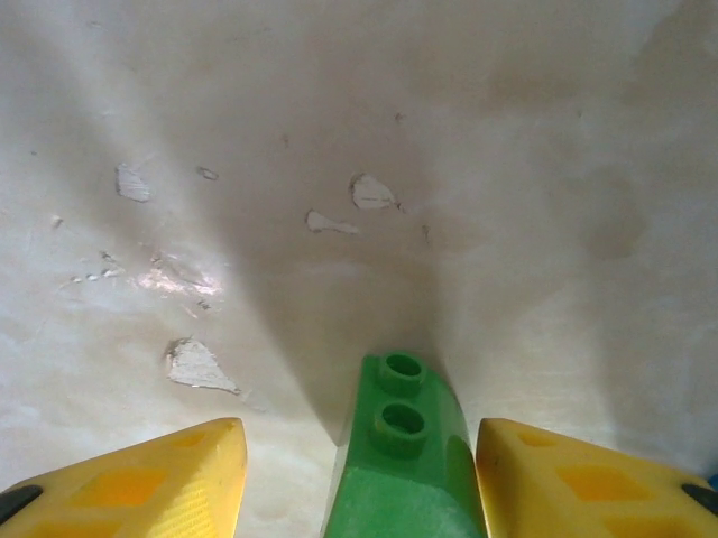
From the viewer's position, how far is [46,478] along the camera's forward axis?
0.066m

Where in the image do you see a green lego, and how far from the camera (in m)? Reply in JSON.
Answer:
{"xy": [404, 450], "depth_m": 0.073}

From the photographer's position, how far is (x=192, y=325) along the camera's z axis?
0.320 ft

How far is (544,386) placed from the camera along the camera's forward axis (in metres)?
0.094

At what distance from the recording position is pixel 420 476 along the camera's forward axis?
70 millimetres

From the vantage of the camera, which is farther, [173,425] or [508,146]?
[173,425]

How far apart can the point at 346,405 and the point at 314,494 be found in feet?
0.098

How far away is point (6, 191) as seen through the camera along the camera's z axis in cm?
9.0

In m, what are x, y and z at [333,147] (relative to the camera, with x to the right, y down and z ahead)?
(-0.005, -0.023, 0.080)

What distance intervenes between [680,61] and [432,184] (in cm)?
4.3

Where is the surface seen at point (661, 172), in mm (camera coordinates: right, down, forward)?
(53, -18, 76)

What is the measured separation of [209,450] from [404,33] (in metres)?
0.078

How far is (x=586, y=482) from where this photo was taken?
0.231ft

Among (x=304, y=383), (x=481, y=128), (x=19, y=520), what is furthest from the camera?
(x=304, y=383)

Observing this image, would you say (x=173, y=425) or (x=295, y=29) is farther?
(x=173, y=425)

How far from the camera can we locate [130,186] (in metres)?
0.087

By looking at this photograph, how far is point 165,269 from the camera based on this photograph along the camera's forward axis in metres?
0.093

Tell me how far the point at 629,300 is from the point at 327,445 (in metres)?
0.073
